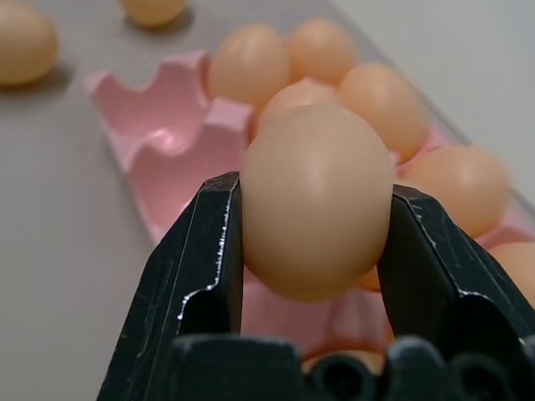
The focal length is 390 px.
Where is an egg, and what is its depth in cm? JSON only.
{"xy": [316, 172], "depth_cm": 8.2}
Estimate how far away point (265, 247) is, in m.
0.083
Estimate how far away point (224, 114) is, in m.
0.165
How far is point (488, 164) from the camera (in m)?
0.160
